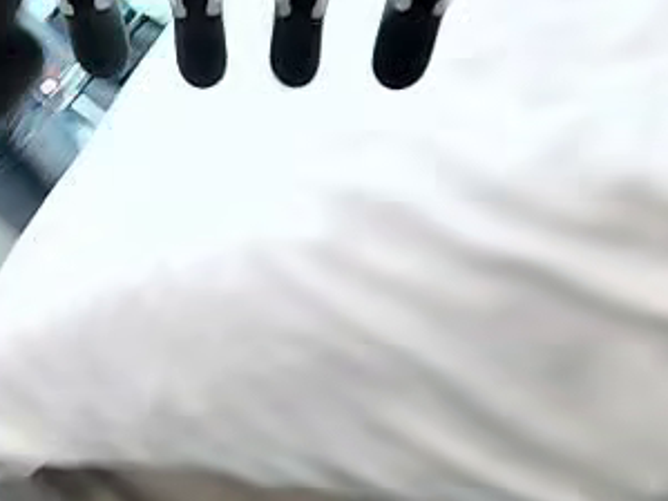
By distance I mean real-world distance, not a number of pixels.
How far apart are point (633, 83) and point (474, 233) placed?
69 mm

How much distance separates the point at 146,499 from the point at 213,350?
513 millimetres

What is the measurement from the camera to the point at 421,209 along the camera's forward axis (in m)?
0.285

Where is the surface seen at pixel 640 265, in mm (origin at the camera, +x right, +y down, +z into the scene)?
(85, 3, 226)

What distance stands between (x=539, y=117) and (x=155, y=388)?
0.276m

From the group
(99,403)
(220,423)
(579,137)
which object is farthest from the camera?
(99,403)

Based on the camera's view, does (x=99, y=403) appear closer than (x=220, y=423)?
No

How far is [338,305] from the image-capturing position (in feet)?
1.022

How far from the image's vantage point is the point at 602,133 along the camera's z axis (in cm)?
24.2

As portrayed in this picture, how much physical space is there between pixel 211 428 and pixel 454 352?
182 mm

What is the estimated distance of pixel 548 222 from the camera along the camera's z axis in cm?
24.6

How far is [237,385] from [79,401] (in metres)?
0.206

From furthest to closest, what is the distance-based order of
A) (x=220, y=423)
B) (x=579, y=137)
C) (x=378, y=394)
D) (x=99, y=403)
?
1. (x=99, y=403)
2. (x=220, y=423)
3. (x=378, y=394)
4. (x=579, y=137)

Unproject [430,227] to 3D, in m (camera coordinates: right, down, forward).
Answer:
(0.035, -0.009, 0.281)

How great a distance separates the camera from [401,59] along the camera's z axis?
0.179 metres

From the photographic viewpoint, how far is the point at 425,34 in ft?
0.547

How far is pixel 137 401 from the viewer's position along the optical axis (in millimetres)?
451

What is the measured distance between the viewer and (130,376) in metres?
0.451

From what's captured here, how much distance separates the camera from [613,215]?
232 millimetres

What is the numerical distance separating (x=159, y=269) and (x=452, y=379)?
0.209 meters

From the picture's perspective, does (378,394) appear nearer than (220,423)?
Yes

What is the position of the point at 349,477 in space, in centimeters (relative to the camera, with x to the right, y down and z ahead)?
(0.5, 10.4, 34.1)
